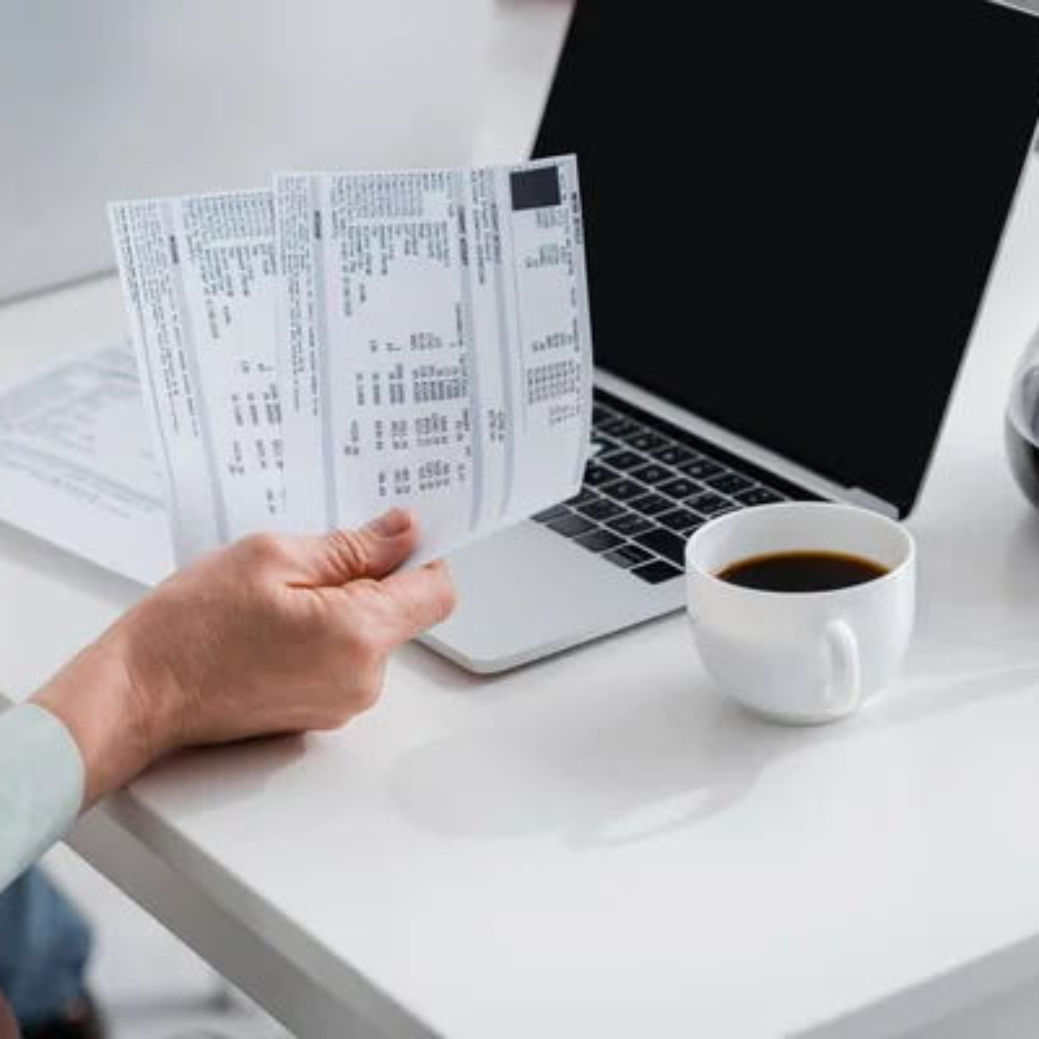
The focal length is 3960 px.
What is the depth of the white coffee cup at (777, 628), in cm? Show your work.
Opposite edges: (686, 610), (915, 610)
Real size ≈ 8.8 cm
Apparent size = 915 − 686 = 229 px
Depth = focal length × real size / apparent size = 3960 × 8.8 / 229 = 152.2 cm
